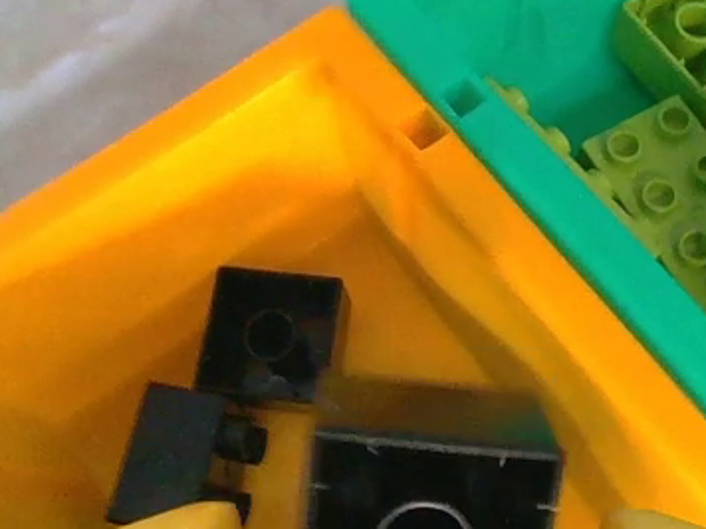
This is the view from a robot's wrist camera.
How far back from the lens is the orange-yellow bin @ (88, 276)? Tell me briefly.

It's roughly 16 cm from the lens.

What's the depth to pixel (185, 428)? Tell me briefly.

It's about 18 cm away.

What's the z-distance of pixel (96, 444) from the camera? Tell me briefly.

Close to 21 cm.

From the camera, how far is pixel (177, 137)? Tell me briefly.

Roughly 15 cm.

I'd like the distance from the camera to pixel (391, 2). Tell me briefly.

It's 16 cm away.

